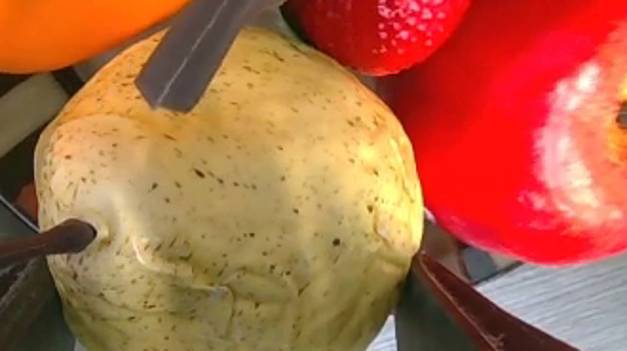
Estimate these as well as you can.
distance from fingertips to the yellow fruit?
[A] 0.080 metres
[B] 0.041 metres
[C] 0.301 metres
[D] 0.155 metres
B
